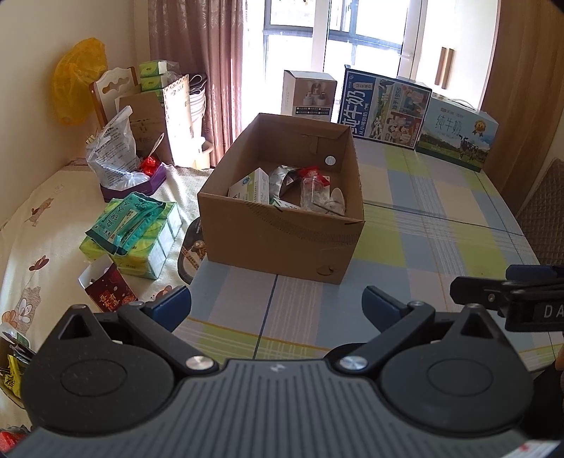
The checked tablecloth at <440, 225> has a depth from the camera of 50.8 cm.
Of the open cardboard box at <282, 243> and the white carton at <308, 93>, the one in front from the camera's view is the open cardboard box.
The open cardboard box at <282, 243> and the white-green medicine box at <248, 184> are 12.4 cm apart.
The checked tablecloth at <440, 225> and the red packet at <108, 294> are 78.5 cm apart.
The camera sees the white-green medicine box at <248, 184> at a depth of 41.5 cm.
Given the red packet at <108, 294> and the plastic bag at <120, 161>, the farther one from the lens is the plastic bag.
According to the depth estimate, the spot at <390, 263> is 42.4 cm from the camera.
